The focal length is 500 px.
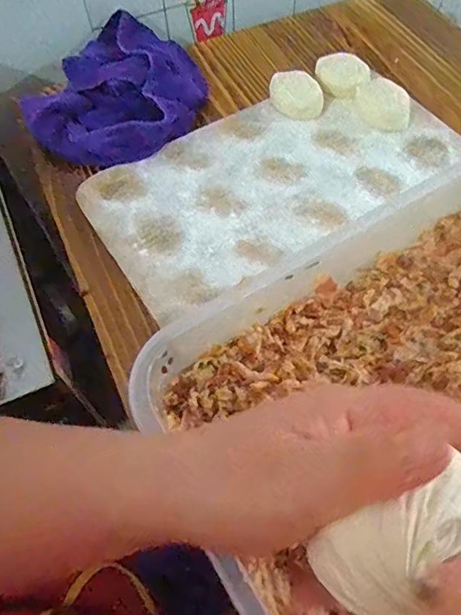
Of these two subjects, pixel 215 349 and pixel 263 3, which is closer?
pixel 215 349

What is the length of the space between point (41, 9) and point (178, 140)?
418 millimetres

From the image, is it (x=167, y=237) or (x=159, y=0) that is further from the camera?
(x=159, y=0)

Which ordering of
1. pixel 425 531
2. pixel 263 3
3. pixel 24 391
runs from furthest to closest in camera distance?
pixel 263 3, pixel 24 391, pixel 425 531

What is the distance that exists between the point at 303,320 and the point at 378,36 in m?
0.520

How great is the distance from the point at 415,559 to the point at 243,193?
17.03 inches

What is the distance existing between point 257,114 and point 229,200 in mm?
134

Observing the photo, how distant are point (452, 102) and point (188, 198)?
1.193 ft

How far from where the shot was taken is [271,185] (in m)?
0.533

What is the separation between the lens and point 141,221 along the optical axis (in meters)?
0.506

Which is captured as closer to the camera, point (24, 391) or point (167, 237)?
point (24, 391)

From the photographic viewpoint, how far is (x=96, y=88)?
549 millimetres

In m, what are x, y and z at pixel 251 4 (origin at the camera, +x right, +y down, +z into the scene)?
(0.031, -0.442, 0.713)

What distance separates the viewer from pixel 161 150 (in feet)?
1.829

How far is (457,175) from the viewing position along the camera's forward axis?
1.206 ft

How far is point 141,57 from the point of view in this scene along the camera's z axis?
55.7 centimetres

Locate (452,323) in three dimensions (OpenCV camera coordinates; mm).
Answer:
(166, 11, 368)

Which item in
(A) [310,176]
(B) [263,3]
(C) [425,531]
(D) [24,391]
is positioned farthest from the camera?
(B) [263,3]

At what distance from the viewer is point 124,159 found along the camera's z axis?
55.4cm

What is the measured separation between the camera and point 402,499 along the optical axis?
147 mm

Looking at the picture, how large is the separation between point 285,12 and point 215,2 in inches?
4.60

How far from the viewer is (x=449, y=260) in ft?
1.261

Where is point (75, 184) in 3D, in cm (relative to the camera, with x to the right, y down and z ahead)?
(-16.9, -13.5, 54.4)
